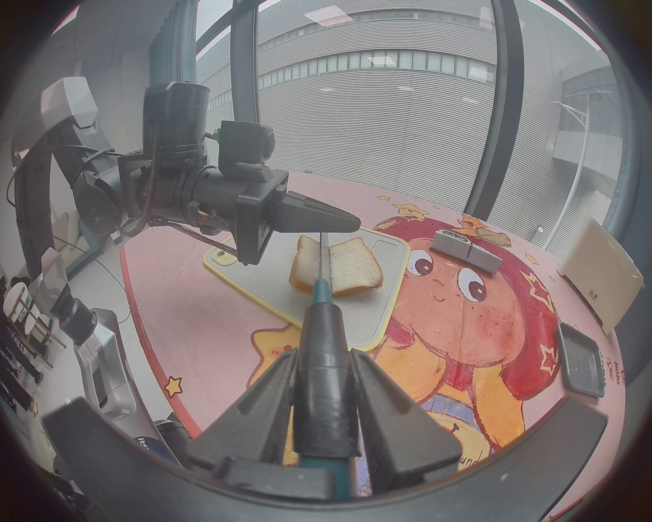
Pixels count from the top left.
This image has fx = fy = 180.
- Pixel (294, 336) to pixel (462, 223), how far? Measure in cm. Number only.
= 42.2
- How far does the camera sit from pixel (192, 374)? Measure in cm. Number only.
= 11.5
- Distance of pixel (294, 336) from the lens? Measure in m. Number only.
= 0.152
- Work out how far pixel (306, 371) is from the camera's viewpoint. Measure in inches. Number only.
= 2.6
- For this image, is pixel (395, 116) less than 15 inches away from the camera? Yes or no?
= No
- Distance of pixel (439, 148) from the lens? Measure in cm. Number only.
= 62.9
